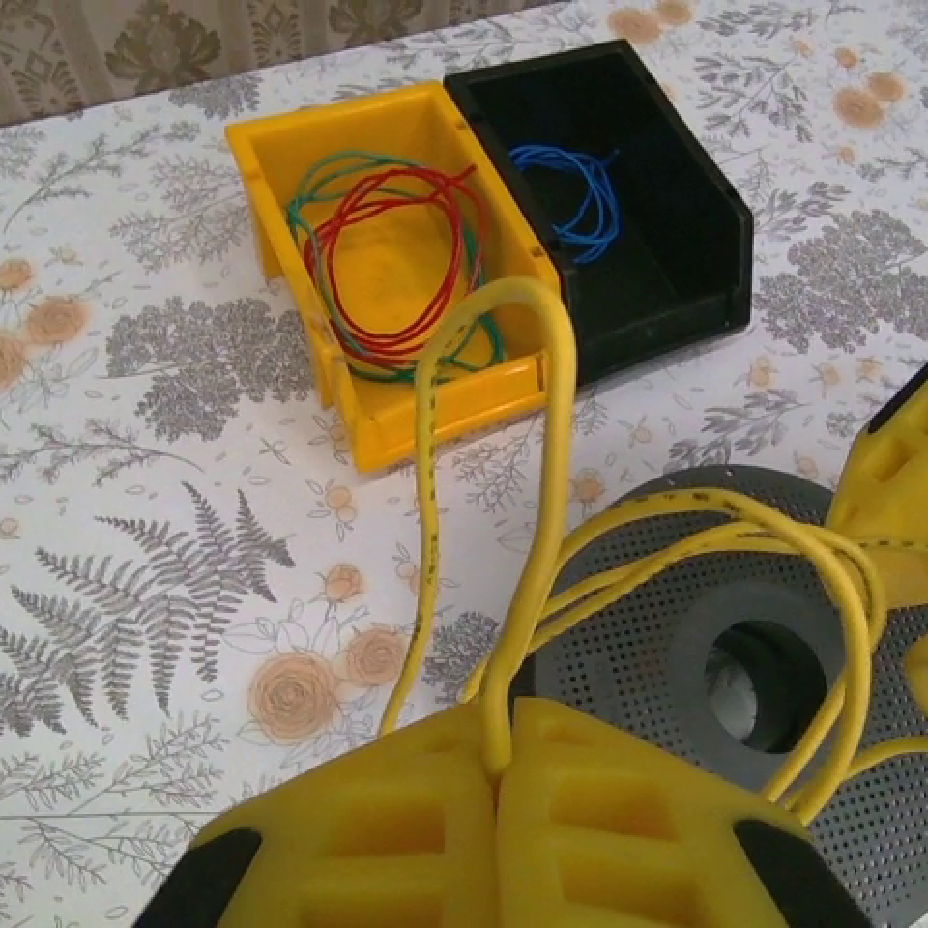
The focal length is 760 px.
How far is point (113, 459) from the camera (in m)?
0.38
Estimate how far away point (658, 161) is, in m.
0.44
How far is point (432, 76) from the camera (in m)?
0.52
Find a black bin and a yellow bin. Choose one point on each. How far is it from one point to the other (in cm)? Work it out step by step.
Black bin: at (666, 289), depth ≈ 46.7 cm
Yellow bin: at (391, 260), depth ≈ 44.7 cm
Difference across the image ≈ 16.8 cm
Depth difference = 46.7 − 44.7 = 2.0 cm
Straight-line distance = √(difference across the image² + depth difference²) = √(16.8² + 2.0²) = 16.9 cm
